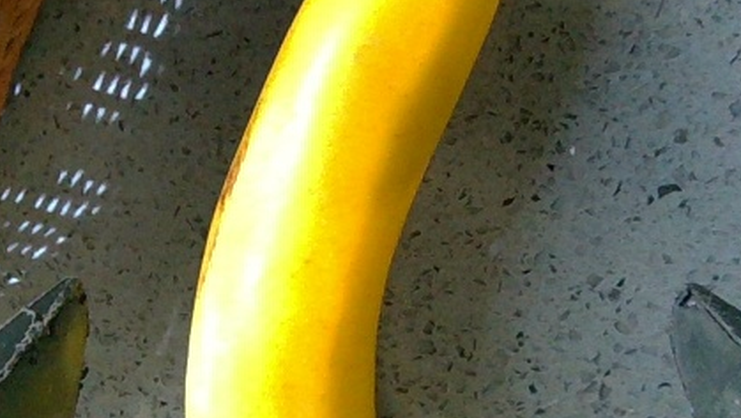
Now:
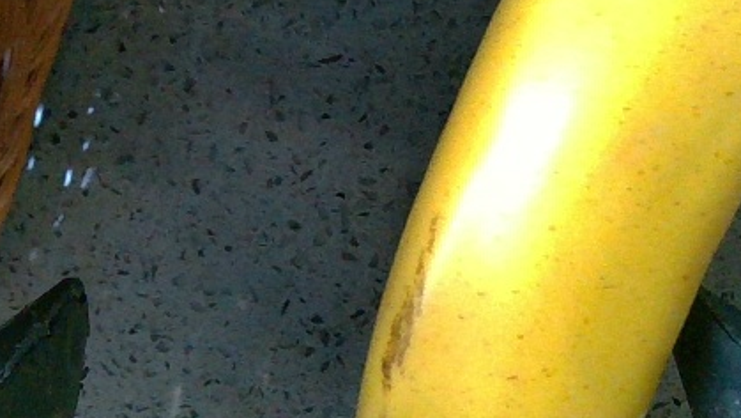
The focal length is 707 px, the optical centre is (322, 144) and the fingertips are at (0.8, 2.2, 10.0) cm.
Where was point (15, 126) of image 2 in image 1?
out of view
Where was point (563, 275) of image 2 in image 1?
[320, 142]
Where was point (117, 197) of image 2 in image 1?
[66, 135]
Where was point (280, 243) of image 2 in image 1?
[175, 164]
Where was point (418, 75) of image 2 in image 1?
[270, 43]
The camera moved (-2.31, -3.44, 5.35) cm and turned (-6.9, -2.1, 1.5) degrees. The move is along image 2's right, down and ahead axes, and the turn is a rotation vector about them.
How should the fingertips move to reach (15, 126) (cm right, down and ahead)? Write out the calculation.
Match in image 1: out of view, so can't triangulate
Depth by eye ≈ 13.2 cm
Right of the camera = (x - centre x) · depth / focal length = (15 - 322) · 13.2 / 707 = -5.7 cm
Down from the camera = (y - centre y) · depth / focal length = (126 - 144) · 13.2 / 707 = -0.3 cm
From the fingertips = (right, down, depth) - fingertips = (-5.7, -0.3, 13.2) - (0.8, 2.2, 10.0) = (-6.5, -2.5, 3.2) cm
Is that point where the fingertips would close? no
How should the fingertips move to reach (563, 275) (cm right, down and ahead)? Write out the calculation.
Match in image 1: (320, 142)
Lens distortion: small
Without the rotation = (320, 142) rotated by (6.9, 2.1, -1.5) degrees = (345, 56)
Disparity in y = 56 - 275 = -219 px
Pixels from centre = 56 - 144 = -88 px
Depth = (focal length · move down - pixels from centre · move ahead) / disparity = (707 · (-3.44) - (-88) · 5.35) / (-219) = (-2432.08 - (-470.8)) / (-219) = -1961.28 / (-219) = 9.0 cm
Right of the camera = (x - centre x) · depth / focal length = (563 - 322) · 9.0 / 707 = 3.1 cm
Down from the camera = (y - centre y) · depth / focal length = (275 - 144) · 9.0 / 707 = 1.7 cm
From the fingertips = (right, down, depth) - fingertips = (3.1, 1.7, 9.0) - (0.8, 2.2, 10.0) = (2.3, -0.5, -1.0) cm
Is that point where the fingertips would close? maybe
